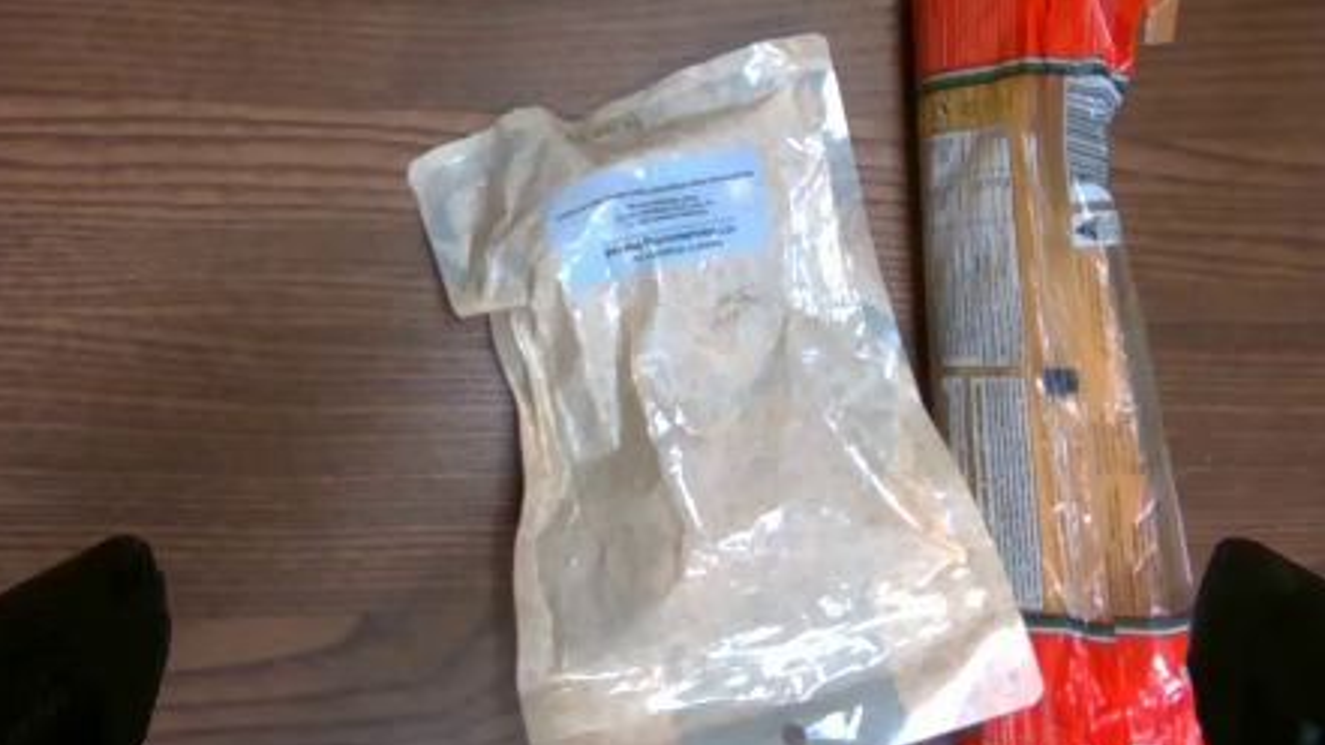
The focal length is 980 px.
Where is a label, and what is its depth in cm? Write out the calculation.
Pixel: (674, 211)
Edges: (647, 163), (668, 263)
Apparent span = √((668 − 647)² + (263 − 163)²) = 102 px
Real span ≈ 3.2 cm
Distance = focal length × real span / apparent span = 980 × 3.2 / 102 = 30.7 cm
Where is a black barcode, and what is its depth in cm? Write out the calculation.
Pixel: (1089, 91)
Edges: (1081, 182), (1095, 75)
Apparent span = √((1095 − 1081)² + (182 − 75)²) = 108 px
Real span ≈ 3.5 cm
Distance = focal length × real span / apparent span = 980 × 3.5 / 108 = 31.8 cm
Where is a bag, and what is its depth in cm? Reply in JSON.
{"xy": [767, 620], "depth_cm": 29.7}
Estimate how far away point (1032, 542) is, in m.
0.311
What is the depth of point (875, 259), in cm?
35.4
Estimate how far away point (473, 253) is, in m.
0.312
